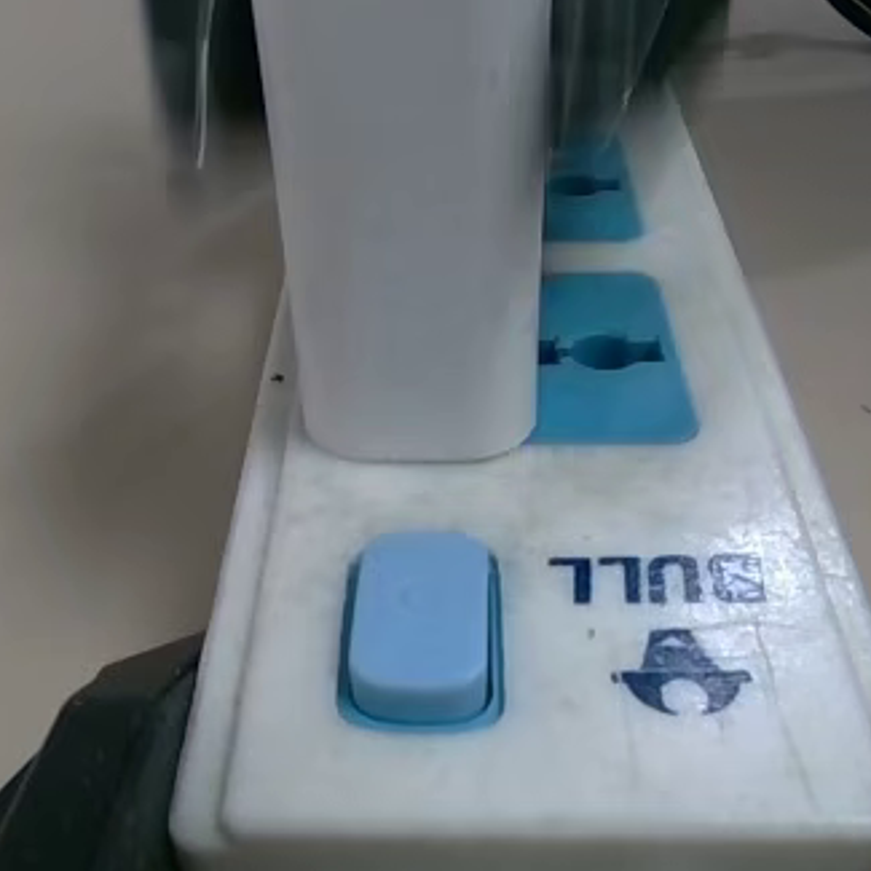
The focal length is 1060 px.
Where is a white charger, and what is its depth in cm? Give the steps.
Position in the image: (411, 188)
Opposite edges: (277, 198), (542, 198)
Size in pixels = 542 - 277 = 265 px
Actual size ≈ 2.2 cm
Distance from the camera = focal length × actual size / size in pixels = 1060 × 2.2 / 265 = 8.8 cm
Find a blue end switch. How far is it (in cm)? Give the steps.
Position in the image: (424, 628)
Opposite edges: (341, 631), (499, 631)
Size in pixels = 499 - 341 = 158 px
Actual size ≈ 1.3 cm
Distance from the camera = focal length × actual size / size in pixels = 1060 × 1.3 / 158 = 8.7 cm
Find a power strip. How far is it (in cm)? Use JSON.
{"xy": [749, 687], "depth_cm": 8.3}
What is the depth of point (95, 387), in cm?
16.5
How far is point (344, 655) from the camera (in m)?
0.086
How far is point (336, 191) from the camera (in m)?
0.083
